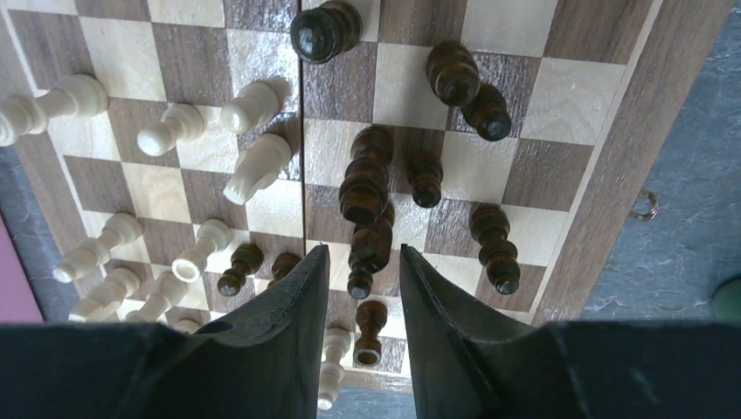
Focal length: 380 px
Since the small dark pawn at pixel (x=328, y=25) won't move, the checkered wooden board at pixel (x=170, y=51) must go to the right in the image to meet it.
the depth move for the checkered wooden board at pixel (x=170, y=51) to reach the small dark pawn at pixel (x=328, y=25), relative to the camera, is closer
